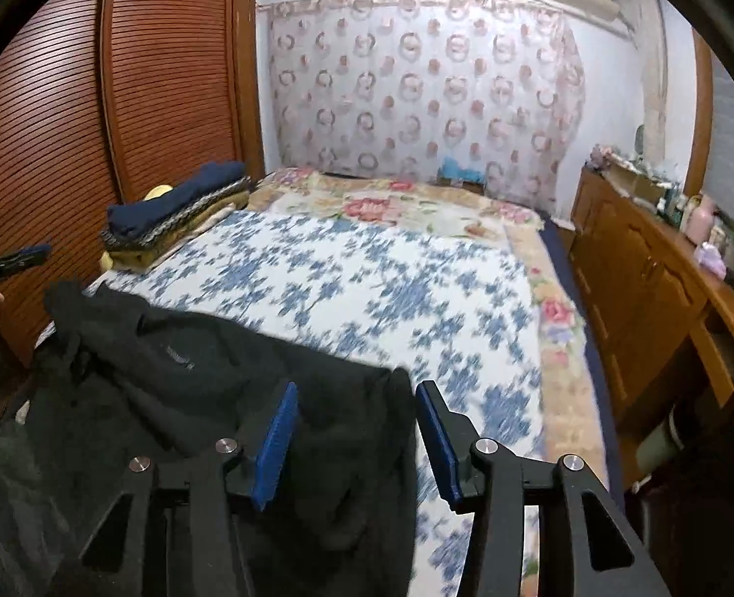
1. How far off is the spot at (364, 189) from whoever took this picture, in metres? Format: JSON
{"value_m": 1.429}
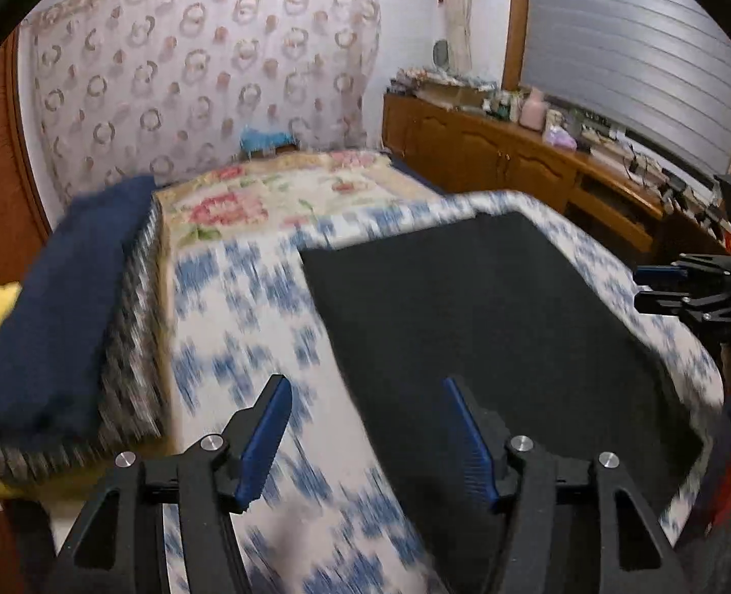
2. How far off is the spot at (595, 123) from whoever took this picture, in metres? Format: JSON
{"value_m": 1.130}
